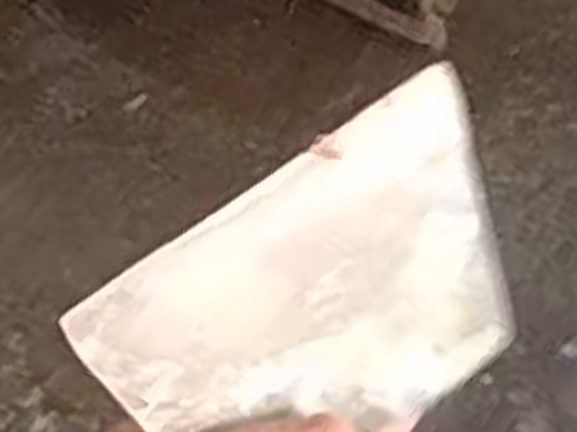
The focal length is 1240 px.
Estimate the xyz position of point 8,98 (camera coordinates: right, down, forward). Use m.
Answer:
(-0.390, -0.165, 1.757)

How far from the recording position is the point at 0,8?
1.731 m

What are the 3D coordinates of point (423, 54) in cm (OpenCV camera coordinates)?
(18.8, -22.5, 172.5)

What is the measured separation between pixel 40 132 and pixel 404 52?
0.518 m

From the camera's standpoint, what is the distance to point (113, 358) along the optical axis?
0.348 metres

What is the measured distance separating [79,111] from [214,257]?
1.433 meters

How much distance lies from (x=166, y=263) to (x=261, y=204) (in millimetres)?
34

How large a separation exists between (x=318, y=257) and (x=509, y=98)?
138.5 cm

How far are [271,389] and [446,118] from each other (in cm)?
10.2

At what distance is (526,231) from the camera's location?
1649mm

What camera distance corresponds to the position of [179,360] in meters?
0.358

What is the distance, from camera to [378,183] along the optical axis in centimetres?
38.7

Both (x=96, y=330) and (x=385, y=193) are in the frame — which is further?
(x=385, y=193)

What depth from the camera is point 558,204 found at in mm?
1675

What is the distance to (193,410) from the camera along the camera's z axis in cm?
36.2

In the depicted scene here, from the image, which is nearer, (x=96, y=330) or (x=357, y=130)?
(x=96, y=330)

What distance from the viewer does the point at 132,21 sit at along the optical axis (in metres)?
1.715

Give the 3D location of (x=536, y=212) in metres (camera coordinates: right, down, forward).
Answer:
(0.334, -0.005, 1.663)

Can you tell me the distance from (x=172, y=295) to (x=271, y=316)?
1.35 inches

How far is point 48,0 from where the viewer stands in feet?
5.660

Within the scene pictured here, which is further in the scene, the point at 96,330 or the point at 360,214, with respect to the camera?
the point at 360,214
